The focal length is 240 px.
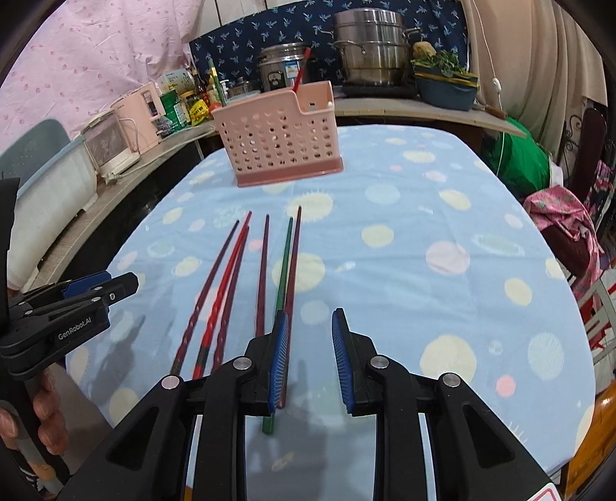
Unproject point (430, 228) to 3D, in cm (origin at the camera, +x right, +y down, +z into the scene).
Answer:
(13.5, -3.4, 24.3)

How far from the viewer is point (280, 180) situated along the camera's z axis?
374mm

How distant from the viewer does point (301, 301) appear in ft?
0.694

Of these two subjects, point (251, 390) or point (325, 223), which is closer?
point (251, 390)

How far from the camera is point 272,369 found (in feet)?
0.253

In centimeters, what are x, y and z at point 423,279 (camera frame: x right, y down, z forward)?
(10.4, 1.9, 20.1)

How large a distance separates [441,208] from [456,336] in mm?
170

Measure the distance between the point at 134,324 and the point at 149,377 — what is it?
8.1 centimetres

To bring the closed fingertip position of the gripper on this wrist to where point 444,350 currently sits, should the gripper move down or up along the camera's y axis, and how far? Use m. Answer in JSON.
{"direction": "down", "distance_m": 0.034}

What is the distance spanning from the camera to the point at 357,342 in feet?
0.296

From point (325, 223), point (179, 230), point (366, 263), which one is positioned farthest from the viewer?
point (179, 230)

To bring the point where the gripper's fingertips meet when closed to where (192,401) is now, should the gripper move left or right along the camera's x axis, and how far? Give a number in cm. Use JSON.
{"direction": "left", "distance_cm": 4.0}

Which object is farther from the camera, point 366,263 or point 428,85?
point 428,85

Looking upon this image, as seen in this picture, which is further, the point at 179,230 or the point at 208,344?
the point at 179,230

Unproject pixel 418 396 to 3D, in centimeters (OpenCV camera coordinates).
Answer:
(3.6, 4.6, 6.4)

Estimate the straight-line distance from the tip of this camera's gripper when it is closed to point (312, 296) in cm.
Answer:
8.5

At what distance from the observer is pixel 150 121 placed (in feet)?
1.975

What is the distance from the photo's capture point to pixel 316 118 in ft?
0.992

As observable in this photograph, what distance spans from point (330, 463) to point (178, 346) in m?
0.172

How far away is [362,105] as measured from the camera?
1.999 ft

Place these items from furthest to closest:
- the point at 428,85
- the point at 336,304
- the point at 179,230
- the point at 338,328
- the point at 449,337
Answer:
the point at 428,85 → the point at 179,230 → the point at 336,304 → the point at 449,337 → the point at 338,328

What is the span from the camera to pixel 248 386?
6.9cm

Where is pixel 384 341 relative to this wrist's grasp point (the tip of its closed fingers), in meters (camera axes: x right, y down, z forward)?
(0.057, 0.027, 0.042)

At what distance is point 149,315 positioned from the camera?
0.228 metres

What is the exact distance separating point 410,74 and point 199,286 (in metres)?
0.968

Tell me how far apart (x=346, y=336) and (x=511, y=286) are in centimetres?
19.8

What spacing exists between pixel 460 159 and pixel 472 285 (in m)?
0.304
